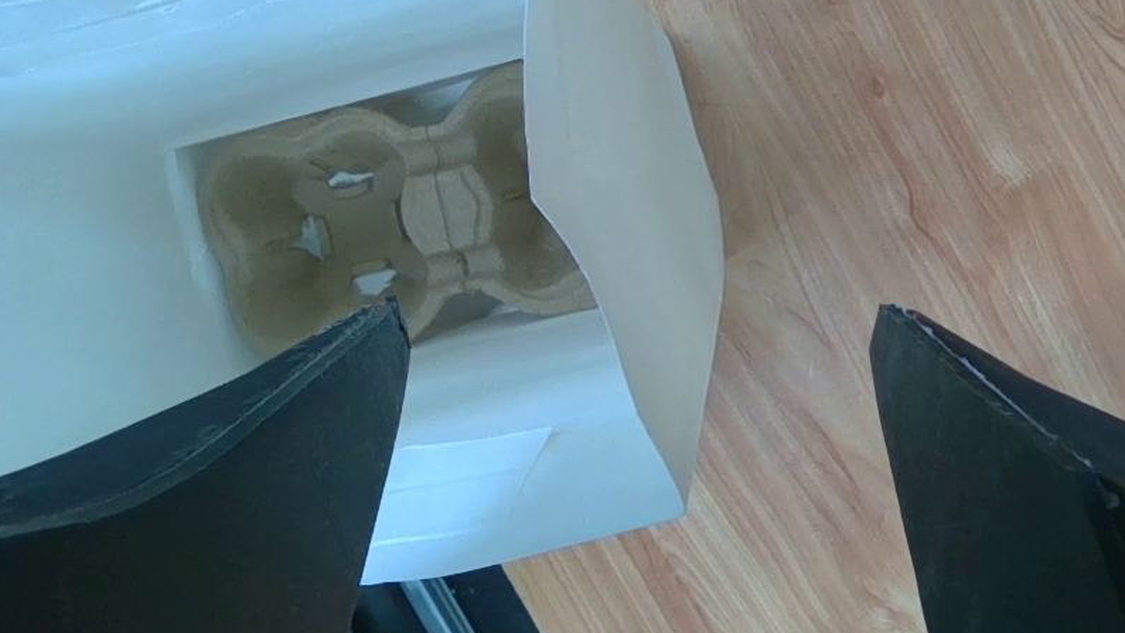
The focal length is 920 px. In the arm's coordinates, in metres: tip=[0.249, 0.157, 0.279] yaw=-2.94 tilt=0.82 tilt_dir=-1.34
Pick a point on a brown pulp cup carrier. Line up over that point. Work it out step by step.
Brown pulp cup carrier: at (405, 204)
Spot straight below the gripper: (668, 221)
Offset right in the image ≈ -0.116 m
Offset up in the image ≈ 0.010 m
Image right, in the arm's axes = (cos(yaw), sin(yaw)) = (cos(-2.94), sin(-2.94)) = (-0.980, -0.200)
Image up, in the arm's axes = (-sin(yaw), cos(yaw)) = (0.200, -0.980)
Move = offset right · image right + offset up · image up = -0.116 · (-0.980, -0.200) + 0.010 · (0.200, -0.980) = (0.116, 0.013) m
Goal = tip + move = (0.249, 0.157) + (0.116, 0.013) = (0.365, 0.170) m
Distance to move = √(0.116² + 0.013²) = 0.117 m
Lined up already (within 0.02 m)? 0.117 ≥ 0.02, so no
